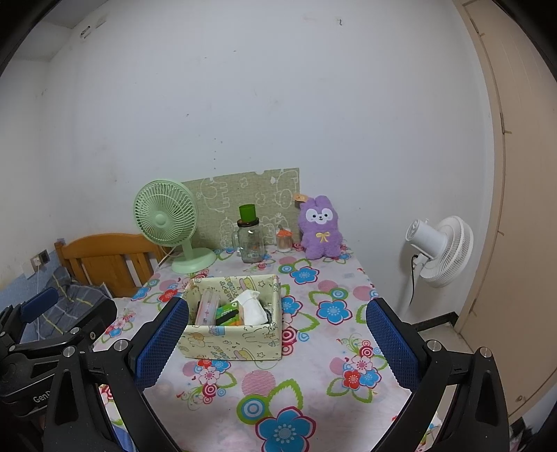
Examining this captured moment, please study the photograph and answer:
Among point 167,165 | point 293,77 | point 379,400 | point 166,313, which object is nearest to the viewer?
point 166,313

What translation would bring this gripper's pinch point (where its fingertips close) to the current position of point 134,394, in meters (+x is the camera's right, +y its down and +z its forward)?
(-0.046, 0.013, -0.087)

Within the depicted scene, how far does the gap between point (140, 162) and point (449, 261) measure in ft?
4.05

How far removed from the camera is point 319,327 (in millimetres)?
420

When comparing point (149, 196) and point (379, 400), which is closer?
point (379, 400)

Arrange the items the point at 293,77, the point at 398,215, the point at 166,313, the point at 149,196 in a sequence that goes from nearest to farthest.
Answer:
the point at 166,313 < the point at 149,196 < the point at 293,77 < the point at 398,215

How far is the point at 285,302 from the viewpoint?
510 mm

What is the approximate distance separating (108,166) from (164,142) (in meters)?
0.33

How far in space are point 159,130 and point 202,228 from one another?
445mm

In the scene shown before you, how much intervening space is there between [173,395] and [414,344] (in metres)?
0.39

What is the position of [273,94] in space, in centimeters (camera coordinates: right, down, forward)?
(-1.1, -50.8, 63.4)

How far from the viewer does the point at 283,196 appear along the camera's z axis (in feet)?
2.56

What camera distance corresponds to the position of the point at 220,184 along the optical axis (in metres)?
0.76

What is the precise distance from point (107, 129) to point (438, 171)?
149.0cm

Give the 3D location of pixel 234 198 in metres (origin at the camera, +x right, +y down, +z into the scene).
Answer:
(-0.160, -0.151, 0.783)

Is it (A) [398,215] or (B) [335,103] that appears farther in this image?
(A) [398,215]

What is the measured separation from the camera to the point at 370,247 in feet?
2.79

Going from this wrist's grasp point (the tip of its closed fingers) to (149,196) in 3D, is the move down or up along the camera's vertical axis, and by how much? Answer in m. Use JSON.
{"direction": "up", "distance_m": 0.159}

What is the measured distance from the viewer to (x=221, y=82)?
611 mm

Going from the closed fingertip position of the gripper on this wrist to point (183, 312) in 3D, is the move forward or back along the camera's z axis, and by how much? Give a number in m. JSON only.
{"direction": "back", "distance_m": 0.028}

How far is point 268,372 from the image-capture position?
0.32m

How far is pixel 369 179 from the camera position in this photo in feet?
2.45

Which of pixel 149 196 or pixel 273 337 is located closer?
pixel 273 337

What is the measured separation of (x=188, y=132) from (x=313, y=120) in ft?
1.52

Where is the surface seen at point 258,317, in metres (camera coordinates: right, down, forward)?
(-0.033, 0.146, 0.376)

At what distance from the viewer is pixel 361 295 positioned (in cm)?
49.8

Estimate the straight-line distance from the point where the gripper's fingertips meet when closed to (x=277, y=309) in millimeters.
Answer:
240
